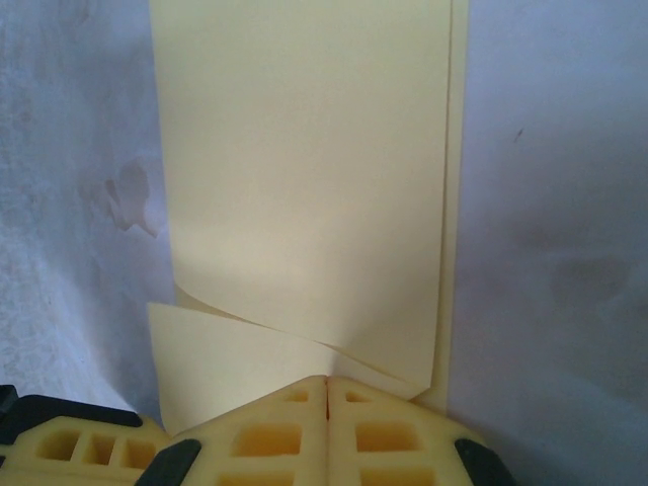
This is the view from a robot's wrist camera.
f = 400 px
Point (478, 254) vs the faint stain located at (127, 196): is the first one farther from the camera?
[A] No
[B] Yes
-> [A]
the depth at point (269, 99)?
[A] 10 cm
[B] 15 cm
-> [A]
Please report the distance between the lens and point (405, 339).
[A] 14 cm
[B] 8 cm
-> [B]
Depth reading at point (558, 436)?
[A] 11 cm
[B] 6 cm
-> [B]
